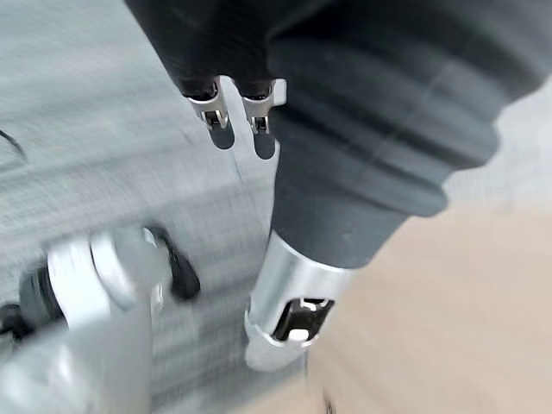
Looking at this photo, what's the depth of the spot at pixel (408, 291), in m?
It's 0.327 m away.
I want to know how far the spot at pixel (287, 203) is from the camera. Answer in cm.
Approximately 6.5 cm.
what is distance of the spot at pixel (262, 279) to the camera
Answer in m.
Looks like 0.082 m.
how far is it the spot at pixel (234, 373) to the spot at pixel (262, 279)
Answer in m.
Just about 0.670 m.
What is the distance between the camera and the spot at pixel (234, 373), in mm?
Roughly 647 mm.
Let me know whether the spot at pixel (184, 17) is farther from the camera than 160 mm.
No.
